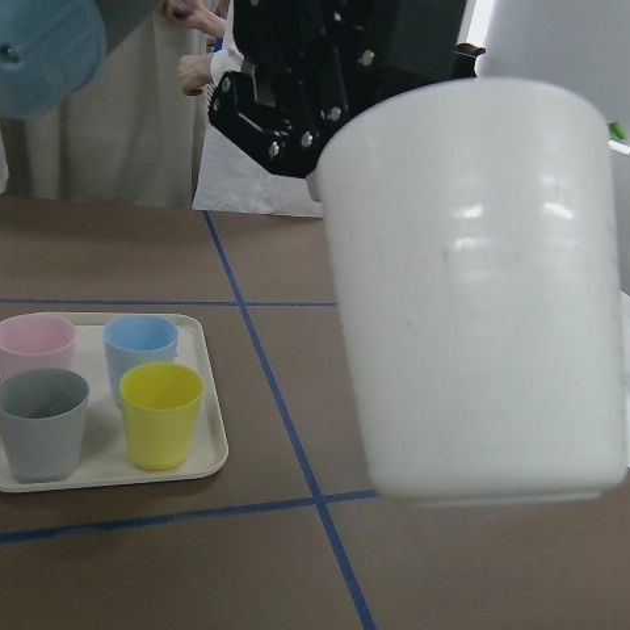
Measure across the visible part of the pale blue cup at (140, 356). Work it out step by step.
Real span: about 7.0 cm
Edge pixels: (106, 361), (176, 351)
Span in pixels = sqrt((176 - 106)^2 + (361 - 351)^2) = 71 px
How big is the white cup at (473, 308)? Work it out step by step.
Real span: about 9.3 cm
Edge pixels: (458, 82), (486, 502)
Span in pixels = sqrt((486 - 458)^2 + (502 - 82)^2) = 421 px
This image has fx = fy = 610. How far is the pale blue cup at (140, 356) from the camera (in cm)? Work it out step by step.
Distance from the camera = focal length * real span / span in pixels = 610 * 7.0 / 71 = 60.1 cm
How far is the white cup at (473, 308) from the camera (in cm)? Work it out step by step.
Distance from the camera = focal length * real span / span in pixels = 610 * 9.3 / 421 = 13.5 cm
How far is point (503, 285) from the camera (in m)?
0.131
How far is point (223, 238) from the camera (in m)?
1.129
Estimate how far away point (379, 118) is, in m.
0.141
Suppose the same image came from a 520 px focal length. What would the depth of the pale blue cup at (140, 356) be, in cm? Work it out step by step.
Distance from the camera = focal length * real span / span in pixels = 520 * 7.0 / 71 = 51.3 cm
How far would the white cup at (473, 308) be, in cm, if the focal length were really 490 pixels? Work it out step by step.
Distance from the camera = focal length * real span / span in pixels = 490 * 9.3 / 421 = 10.8 cm
